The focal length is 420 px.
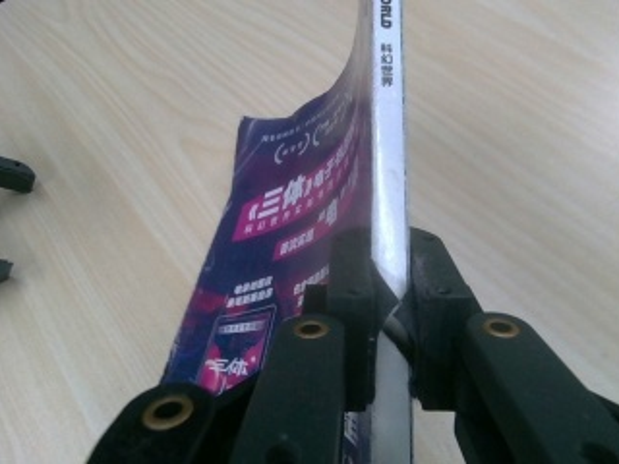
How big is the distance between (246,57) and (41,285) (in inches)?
8.31

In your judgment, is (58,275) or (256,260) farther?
(58,275)

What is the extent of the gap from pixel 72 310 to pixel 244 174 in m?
0.127

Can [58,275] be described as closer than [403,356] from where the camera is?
No

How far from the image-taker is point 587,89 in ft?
0.849

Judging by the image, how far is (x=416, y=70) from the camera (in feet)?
0.956

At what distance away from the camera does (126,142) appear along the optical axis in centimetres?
30.9

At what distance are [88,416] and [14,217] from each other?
5.99 inches

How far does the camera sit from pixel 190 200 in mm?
275

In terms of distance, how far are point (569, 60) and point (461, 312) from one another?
0.282m

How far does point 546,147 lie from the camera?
0.245m

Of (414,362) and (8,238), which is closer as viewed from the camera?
(414,362)

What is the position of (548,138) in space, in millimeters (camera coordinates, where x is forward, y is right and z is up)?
(247, 147, 58)

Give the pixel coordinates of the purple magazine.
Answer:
[302,211]

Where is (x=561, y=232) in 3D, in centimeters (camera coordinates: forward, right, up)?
(21.9, 13.8, -0.1)

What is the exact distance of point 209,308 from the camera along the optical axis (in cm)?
23.2

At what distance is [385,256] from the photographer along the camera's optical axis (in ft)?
0.290

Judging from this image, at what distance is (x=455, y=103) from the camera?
0.272 metres
